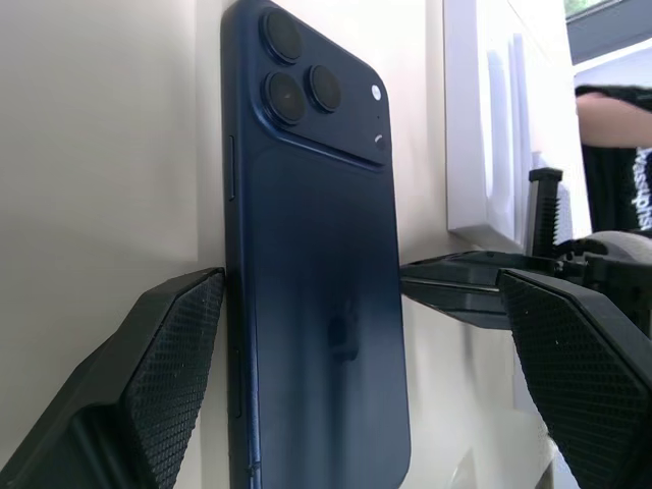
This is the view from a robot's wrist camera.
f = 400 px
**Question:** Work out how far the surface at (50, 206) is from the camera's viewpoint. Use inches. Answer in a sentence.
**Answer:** The camera sees the surface at (50, 206) at a depth of 3.0 in.

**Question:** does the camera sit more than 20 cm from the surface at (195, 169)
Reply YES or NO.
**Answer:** NO.

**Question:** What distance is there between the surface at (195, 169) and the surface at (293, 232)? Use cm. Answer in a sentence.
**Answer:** A straight line from the surface at (195, 169) to the surface at (293, 232) would be 3.0 cm long.

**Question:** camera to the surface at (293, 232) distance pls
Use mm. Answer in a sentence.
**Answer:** The distance from the camera to the surface at (293, 232) is 109 mm.

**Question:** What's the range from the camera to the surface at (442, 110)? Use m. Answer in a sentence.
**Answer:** The surface at (442, 110) has a depth from the camera of 0.223 m.

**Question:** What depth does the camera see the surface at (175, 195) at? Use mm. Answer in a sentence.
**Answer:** From the lens, the surface at (175, 195) is about 95 mm away.

